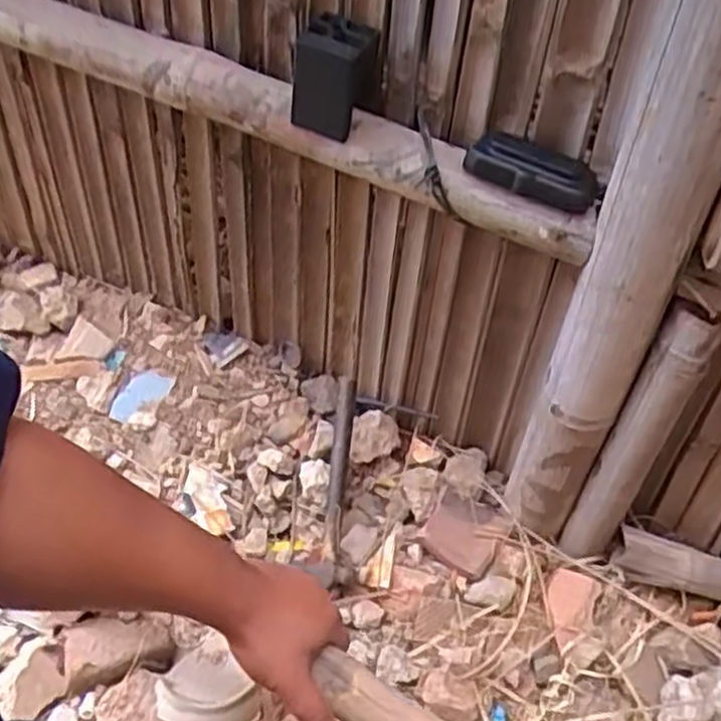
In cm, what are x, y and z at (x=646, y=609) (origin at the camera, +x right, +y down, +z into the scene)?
(31.2, 27.2, 86.4)

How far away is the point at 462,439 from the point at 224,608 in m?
0.490

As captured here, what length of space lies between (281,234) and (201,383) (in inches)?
8.83

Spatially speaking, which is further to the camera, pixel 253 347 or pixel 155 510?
pixel 253 347

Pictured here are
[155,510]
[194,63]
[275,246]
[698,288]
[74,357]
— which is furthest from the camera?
[74,357]

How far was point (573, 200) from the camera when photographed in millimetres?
670

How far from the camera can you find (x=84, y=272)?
114.4cm

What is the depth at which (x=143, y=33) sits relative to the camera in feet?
2.610

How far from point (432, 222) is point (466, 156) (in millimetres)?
107

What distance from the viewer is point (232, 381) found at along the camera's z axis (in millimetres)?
1019

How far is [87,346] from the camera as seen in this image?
105.3cm

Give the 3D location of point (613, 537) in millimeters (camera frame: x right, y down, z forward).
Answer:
(291, 203, 908)

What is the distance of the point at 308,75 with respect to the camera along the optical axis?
70.2 centimetres

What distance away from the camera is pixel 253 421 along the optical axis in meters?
0.997

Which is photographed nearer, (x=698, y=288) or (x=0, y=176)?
(x=698, y=288)

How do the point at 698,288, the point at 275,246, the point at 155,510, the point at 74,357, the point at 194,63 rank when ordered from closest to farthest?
the point at 155,510 < the point at 698,288 < the point at 194,63 < the point at 275,246 < the point at 74,357

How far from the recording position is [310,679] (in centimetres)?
58.6

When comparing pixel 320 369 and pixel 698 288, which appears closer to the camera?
pixel 698 288

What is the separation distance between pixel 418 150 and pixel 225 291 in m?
0.411

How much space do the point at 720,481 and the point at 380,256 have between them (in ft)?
1.406

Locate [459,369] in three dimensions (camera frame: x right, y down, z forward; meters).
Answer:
(0.115, 0.010, 0.921)

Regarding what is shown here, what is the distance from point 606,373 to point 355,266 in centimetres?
30.8

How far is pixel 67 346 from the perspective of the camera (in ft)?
3.452
